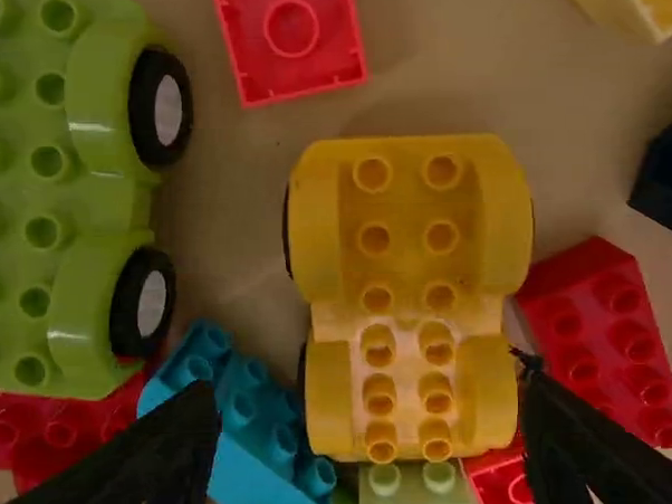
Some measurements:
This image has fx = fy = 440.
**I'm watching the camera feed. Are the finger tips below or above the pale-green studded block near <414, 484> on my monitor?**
Above

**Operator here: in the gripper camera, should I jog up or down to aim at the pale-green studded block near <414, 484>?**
Down

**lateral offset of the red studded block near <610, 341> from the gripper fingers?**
Right by 6.8 cm

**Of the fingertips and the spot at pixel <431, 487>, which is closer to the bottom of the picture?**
The spot at pixel <431, 487>

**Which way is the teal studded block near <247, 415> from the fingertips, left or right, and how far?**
Left by 3.4 cm

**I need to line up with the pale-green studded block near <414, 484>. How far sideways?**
Right by 1.4 cm

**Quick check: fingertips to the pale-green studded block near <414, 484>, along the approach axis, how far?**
Approximately 1.3 cm

